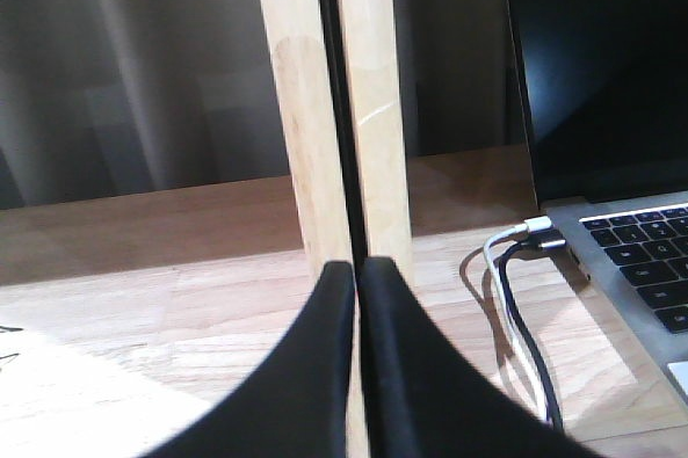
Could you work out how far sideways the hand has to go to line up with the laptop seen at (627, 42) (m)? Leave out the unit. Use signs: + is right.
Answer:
0.202
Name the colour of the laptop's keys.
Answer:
Black
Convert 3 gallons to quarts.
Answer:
12 quarts
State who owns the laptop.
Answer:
Can't tell from a photo
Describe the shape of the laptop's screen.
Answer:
Rectangular
